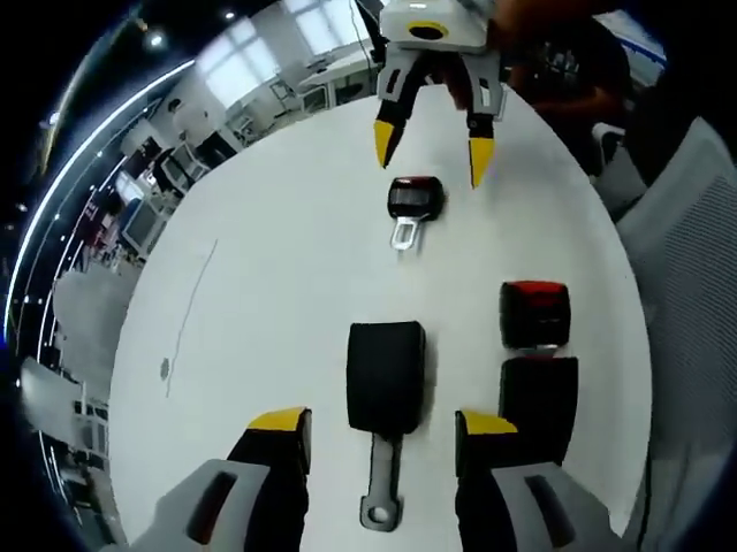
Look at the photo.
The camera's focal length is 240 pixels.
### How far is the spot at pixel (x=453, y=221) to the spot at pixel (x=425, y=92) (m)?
0.474 m

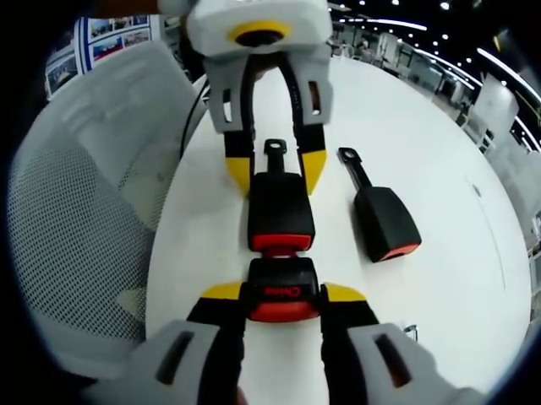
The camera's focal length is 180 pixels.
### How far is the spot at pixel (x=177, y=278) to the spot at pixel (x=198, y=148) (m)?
0.164 m

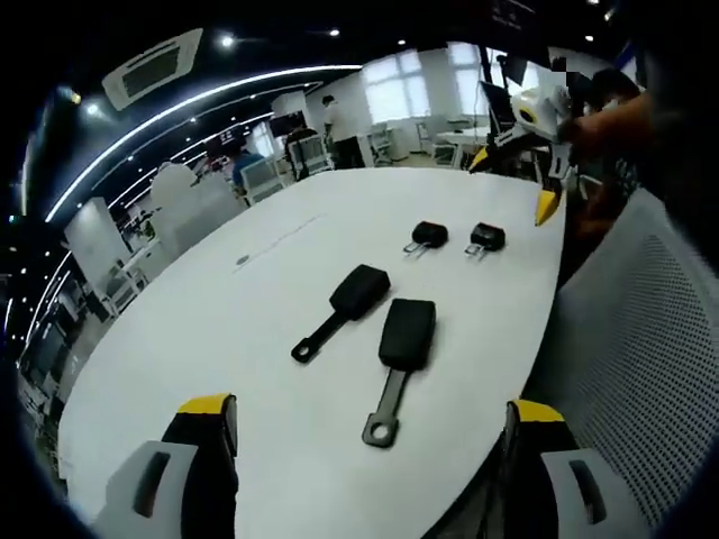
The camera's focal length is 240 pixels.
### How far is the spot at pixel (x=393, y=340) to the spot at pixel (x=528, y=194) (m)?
0.510 m

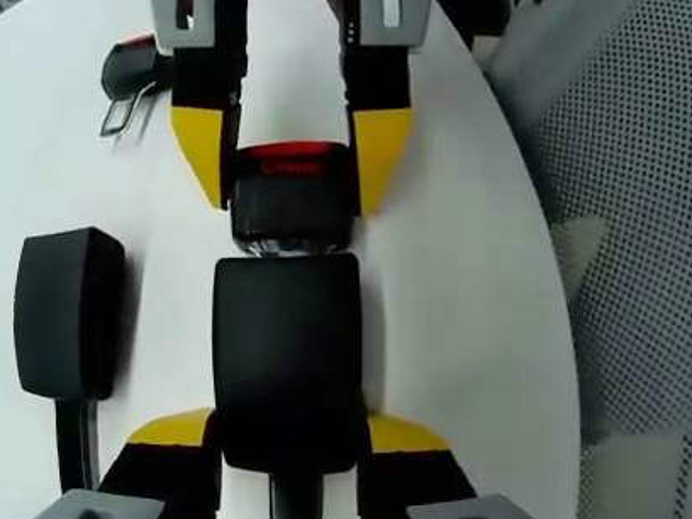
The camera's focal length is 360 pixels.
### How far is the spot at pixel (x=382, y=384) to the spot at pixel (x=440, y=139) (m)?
0.116 m

